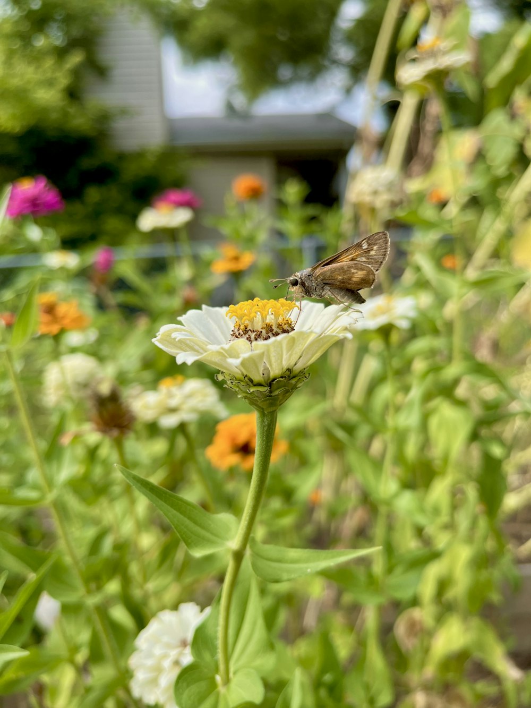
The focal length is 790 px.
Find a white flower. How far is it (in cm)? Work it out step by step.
Position in the image: (258, 337)
Edges: (154, 342), (351, 330)
Span in the image = √((351 - 154)² + (342 - 330)²) = 197 px
Physical span ≈ 6.0 cm
Distance from the camera = focal length × physical span / span in the image = 790 × 6.0 / 197 = 24.1 cm
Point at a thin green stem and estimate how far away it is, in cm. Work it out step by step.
Position in the image: (246, 529)
Edges: (222, 684), (269, 412)
Span in the image = √((269 - 222)² + (684 - 412)²) = 276 px
Physical span ≈ 8.5 cm
Distance from the camera = focal length × physical span / span in the image = 790 × 8.5 / 276 = 24.3 cm
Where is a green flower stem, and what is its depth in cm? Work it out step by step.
Position in the image: (58, 517)
Edges: (4, 352), (120, 675)
Span in the image = √((120 - 4)² + (675 - 352)²) = 343 px
Physical span ≈ 14.3 cm
Distance from the camera = focal length × physical span / span in the image = 790 × 14.3 / 343 = 32.9 cm
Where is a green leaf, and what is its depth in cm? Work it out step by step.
Position in the image: (296, 560)
Edges: (250, 563), (378, 548)
Span in the image = √((378 - 250)² + (563 - 548)²) = 129 px
Physical span ≈ 4.0 cm
Distance from the camera = focal length × physical span / span in the image = 790 × 4.0 / 129 = 24.5 cm
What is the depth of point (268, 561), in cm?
24.7
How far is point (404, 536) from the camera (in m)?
0.486
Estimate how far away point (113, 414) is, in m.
0.357
